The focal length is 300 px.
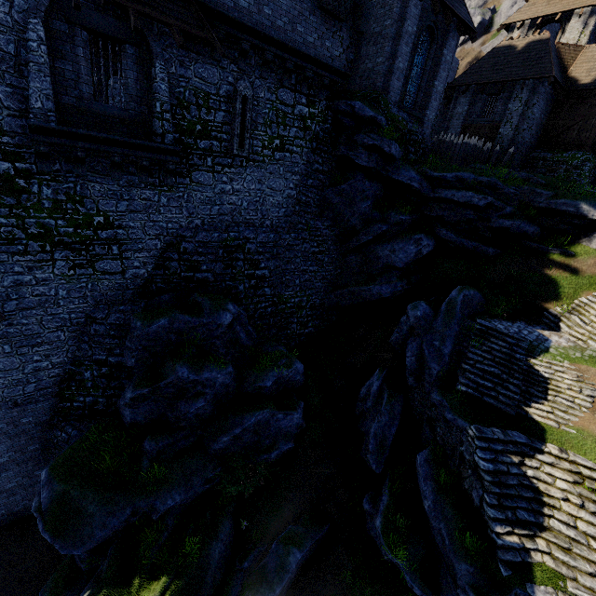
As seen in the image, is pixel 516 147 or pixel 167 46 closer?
pixel 167 46

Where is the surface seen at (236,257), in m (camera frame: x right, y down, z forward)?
(-2.91, -1.90, 14.00)

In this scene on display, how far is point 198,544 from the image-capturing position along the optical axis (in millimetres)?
10305

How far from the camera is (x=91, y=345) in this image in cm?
1188

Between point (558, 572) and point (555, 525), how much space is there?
115 centimetres

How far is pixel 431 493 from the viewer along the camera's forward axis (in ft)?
35.4

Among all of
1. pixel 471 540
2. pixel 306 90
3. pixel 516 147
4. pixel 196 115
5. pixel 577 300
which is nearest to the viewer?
pixel 471 540

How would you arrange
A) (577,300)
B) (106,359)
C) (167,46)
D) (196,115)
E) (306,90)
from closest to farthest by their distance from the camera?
(167,46), (196,115), (106,359), (306,90), (577,300)

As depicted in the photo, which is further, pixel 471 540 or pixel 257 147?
pixel 257 147

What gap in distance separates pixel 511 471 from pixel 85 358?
1625 cm

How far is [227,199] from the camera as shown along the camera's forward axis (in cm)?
1311

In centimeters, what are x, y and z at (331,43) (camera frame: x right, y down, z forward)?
(144, -1082, 1266)

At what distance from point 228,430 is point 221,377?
2.20m

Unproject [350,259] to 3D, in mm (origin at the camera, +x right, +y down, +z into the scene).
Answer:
(3175, -2332, 17984)

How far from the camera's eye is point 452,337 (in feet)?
46.2

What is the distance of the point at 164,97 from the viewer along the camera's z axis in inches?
400

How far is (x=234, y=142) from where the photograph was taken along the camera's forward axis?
12.2 m

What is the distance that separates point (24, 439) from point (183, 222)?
1082 centimetres

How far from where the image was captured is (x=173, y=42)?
9867 millimetres

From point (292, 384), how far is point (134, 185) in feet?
35.3

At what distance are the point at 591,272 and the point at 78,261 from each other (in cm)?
2445

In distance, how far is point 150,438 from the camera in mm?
11109
